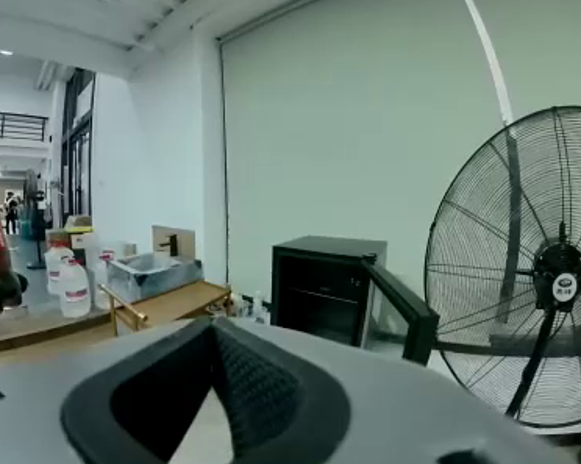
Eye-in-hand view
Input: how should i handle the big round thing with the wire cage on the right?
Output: make sure it's switched off and keep fingers out of the cage before moving it.
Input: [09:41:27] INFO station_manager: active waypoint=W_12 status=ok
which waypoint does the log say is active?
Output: the active waypoint is W_12.
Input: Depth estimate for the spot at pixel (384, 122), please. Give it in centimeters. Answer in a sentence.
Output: The distance from the camera to the spot at pixel (384, 122) is 127 cm.
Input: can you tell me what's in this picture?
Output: it's an indoor workspace with a small black fridge with its door open, a big black fan on the right, and a grey basin and white plastic bottles on the left.
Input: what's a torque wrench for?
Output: it tightens bolts or nuts to a set amount of torque.
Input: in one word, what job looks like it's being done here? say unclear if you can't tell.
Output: unclear
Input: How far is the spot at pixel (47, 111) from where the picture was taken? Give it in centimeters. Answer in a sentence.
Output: The camera sees the spot at pixel (47, 111) at a depth of 396 cm.
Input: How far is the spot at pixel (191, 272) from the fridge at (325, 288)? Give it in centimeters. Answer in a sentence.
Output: A string stretched from the spot at pixel (191, 272) to the fridge at (325, 288) would measure 100 cm.
